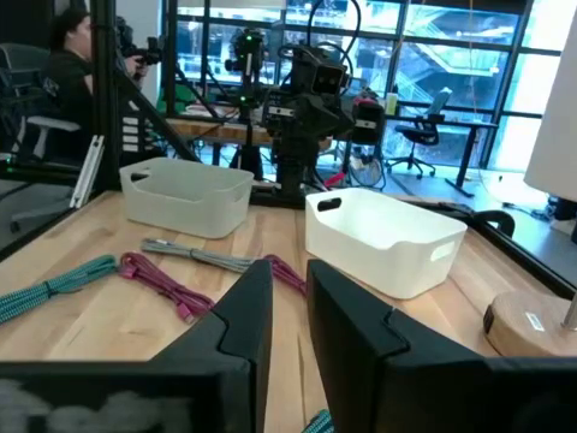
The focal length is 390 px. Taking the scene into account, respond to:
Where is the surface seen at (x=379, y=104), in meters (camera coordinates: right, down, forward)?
(0.136, -0.171, 0.603)

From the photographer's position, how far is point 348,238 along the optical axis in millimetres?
518

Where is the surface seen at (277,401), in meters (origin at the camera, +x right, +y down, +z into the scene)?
(-0.010, 0.147, 0.313)

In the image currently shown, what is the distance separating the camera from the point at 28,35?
8.962ft

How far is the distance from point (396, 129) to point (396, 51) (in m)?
0.835

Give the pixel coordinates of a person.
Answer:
(76, 54)

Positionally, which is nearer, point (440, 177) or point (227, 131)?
point (227, 131)

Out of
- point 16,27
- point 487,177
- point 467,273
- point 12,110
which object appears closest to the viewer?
point 467,273

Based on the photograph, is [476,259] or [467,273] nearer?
[467,273]

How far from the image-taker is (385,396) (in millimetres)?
65

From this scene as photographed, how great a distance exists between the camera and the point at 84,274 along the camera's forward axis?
0.425m

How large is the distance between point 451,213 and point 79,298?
2.237ft

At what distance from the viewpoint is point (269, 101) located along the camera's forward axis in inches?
22.78

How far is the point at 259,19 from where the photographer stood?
373.5cm

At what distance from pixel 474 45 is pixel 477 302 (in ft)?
15.026

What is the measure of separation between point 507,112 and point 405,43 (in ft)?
4.511

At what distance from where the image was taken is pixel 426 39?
13.957 ft

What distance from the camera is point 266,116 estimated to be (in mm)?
579
